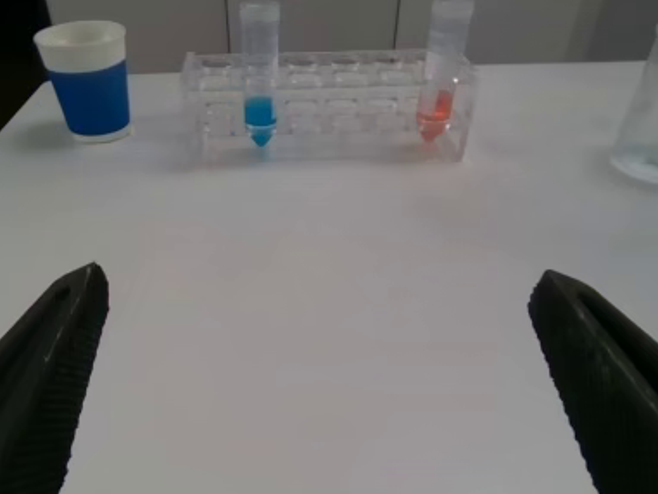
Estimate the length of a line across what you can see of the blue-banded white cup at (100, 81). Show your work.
Real span ≈ 6.4 cm
Endpoints: (52, 83), (127, 80)
Span in the image = √((127 − 52)² + (83 − 80)²) = 75 px
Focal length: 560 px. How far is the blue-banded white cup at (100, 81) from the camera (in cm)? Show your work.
Depth = focal length × real span ÷ span in the image = 560 × 6.4 ÷ 75 = 47.8 cm
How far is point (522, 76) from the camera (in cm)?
62.4
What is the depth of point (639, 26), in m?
1.13
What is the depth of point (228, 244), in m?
0.40
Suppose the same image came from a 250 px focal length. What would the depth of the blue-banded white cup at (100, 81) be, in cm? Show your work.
Depth = focal length × real span ÷ span in the image = 250 × 6.4 ÷ 75 = 21.3 cm
